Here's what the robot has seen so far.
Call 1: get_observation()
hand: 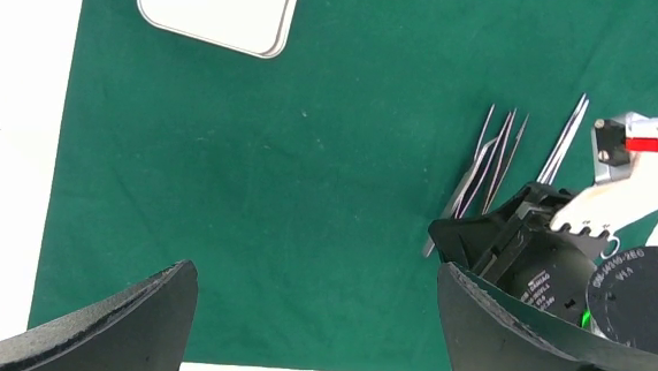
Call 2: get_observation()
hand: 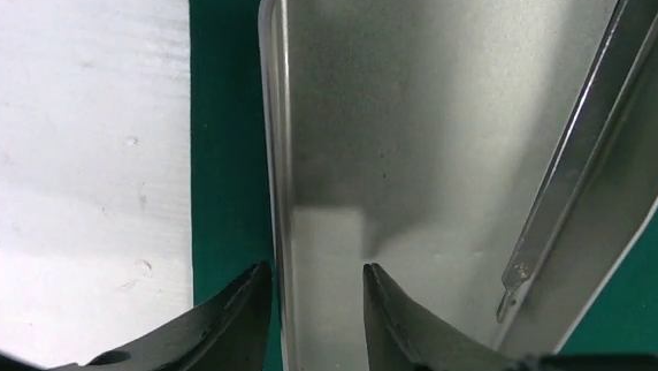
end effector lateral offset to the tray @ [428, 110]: 1 inch to the right
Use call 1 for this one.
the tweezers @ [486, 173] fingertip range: 12 inches
